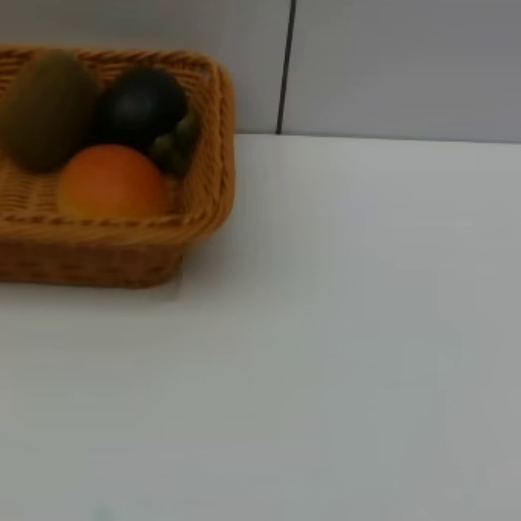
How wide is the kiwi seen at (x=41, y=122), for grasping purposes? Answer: 63 millimeters
